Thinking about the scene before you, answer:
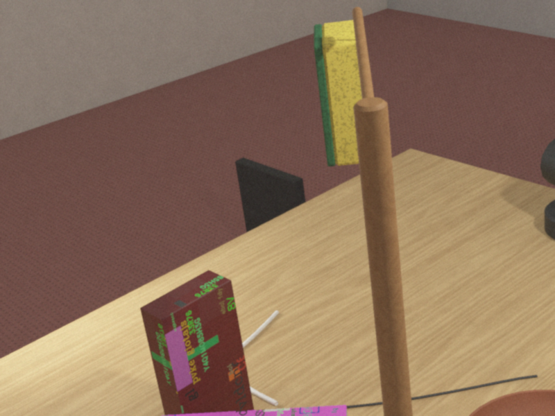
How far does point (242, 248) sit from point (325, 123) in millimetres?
728

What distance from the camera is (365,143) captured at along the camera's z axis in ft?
1.573

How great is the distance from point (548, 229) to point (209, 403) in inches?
22.99

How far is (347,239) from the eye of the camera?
53.79 inches

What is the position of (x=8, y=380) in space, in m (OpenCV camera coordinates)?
(-0.337, 0.217, 1.151)

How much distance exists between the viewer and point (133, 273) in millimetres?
2876

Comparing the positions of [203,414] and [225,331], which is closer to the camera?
[203,414]

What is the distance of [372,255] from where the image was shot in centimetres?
51.1

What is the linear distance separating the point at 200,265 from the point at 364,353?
34.3cm

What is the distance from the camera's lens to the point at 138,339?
1.198m

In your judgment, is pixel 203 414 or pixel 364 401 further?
pixel 364 401

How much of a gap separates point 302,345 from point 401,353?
1.991ft

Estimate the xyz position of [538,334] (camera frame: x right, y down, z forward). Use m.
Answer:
(0.311, 0.151, 1.095)

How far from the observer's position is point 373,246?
0.507 meters

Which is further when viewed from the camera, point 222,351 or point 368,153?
point 222,351

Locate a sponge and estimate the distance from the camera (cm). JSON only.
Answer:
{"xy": [338, 89], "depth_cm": 66.0}

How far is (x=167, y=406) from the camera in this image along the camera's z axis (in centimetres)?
95.9

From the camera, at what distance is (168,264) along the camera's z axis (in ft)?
9.511
